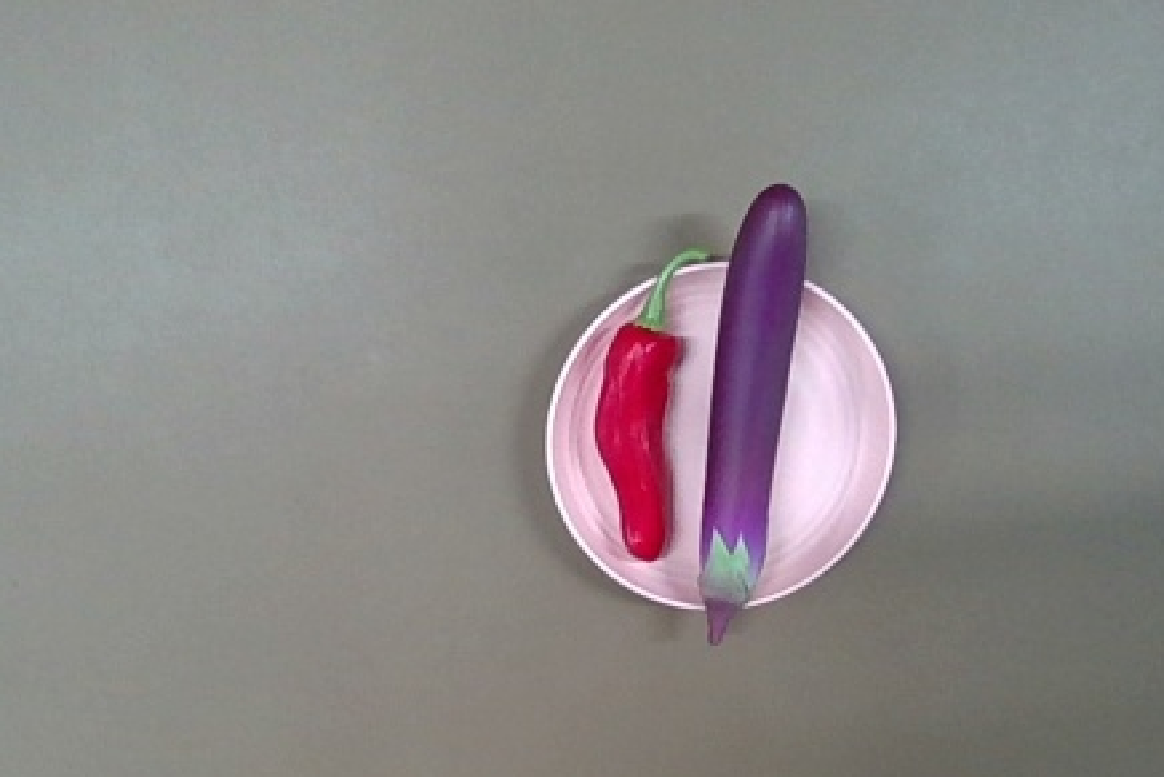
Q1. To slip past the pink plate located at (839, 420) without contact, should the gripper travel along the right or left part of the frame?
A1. Left.

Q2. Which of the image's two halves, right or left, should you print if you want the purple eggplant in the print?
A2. Right.

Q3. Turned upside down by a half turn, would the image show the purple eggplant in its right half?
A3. No.

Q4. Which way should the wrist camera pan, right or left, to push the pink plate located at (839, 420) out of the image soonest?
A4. Left.

